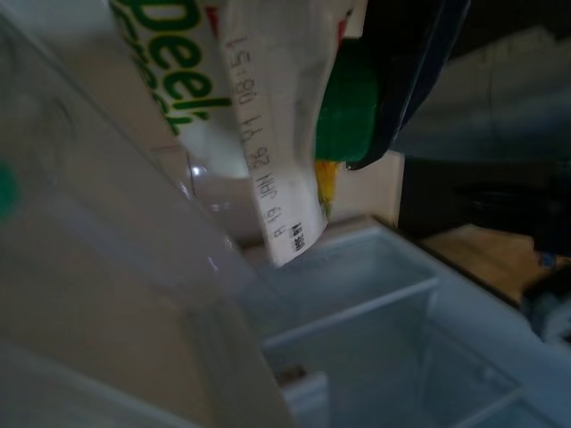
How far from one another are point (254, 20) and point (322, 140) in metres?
0.027

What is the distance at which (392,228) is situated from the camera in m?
0.678

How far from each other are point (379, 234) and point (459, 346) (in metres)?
0.225

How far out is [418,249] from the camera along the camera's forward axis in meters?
0.633

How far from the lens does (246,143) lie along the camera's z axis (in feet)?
0.226

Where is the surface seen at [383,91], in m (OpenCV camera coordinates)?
(0.020, -0.024, 0.074)

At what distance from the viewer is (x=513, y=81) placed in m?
0.282

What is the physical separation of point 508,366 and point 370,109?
1.904 feet

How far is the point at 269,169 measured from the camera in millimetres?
71

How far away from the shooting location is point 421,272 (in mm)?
616

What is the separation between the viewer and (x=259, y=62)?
0.234ft

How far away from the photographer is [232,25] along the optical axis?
68 mm

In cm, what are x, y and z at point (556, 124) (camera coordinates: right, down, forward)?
(19.4, -6.1, 25.9)

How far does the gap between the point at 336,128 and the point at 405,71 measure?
0.017 m
